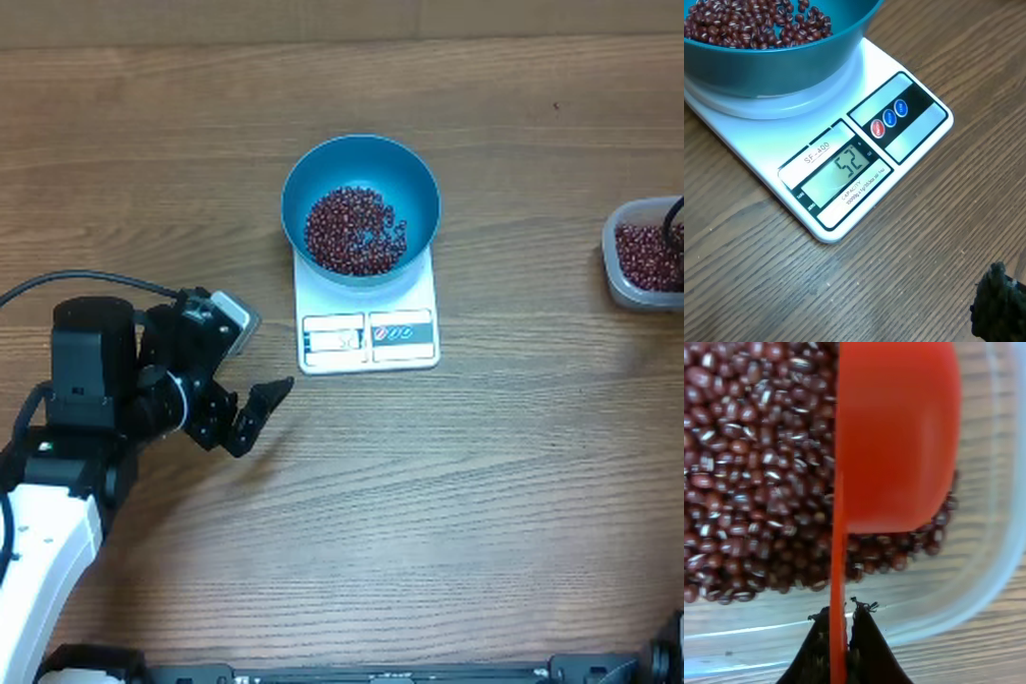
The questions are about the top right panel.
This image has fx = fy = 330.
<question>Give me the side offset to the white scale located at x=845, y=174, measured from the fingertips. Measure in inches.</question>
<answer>0.6 right</answer>
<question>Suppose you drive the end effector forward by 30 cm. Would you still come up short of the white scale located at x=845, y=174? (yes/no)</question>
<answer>No</answer>
